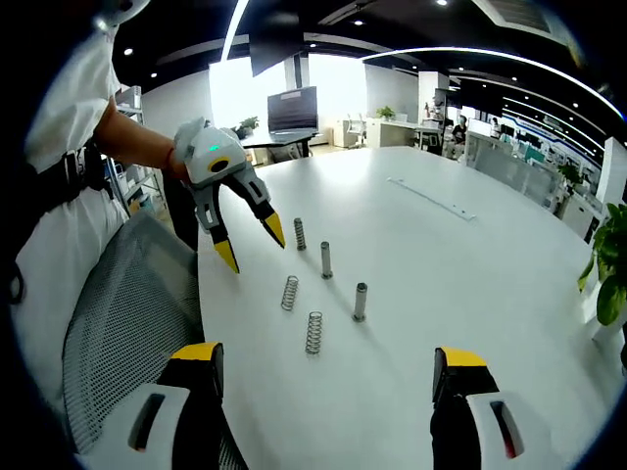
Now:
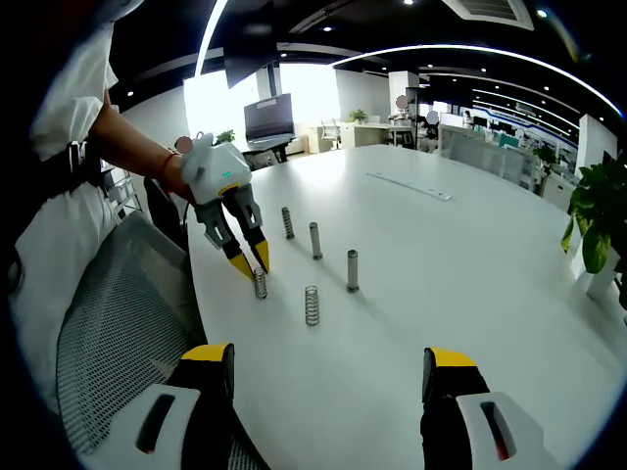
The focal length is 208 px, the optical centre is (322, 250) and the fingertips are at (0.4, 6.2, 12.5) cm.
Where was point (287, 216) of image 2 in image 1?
[300, 228]
